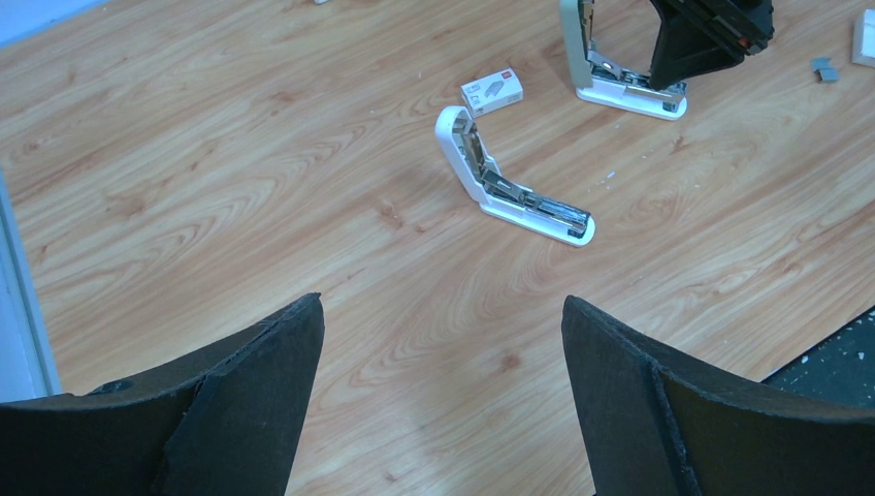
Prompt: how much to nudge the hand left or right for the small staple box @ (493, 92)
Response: right 47 mm

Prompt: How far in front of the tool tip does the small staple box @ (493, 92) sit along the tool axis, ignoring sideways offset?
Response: approximately 314 mm

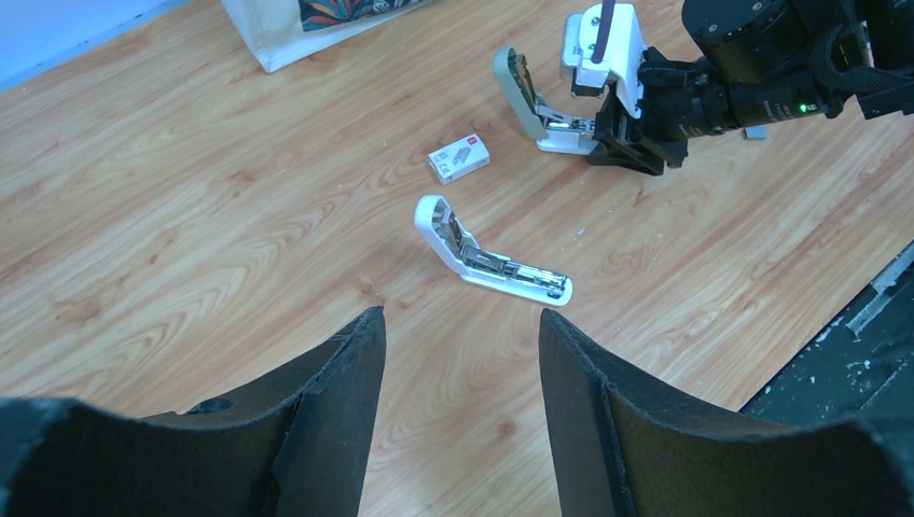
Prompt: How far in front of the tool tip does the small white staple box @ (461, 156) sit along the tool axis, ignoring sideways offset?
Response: approximately 292 mm

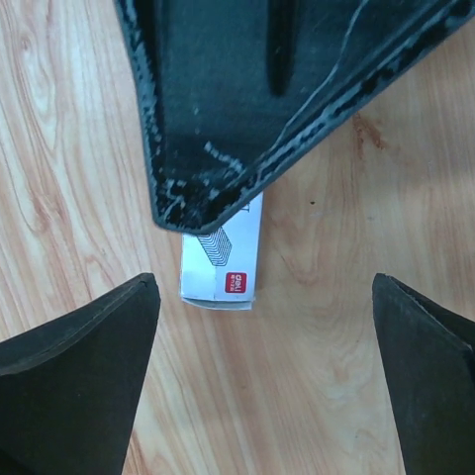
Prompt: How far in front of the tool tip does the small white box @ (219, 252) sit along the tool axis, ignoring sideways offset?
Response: approximately 21 mm

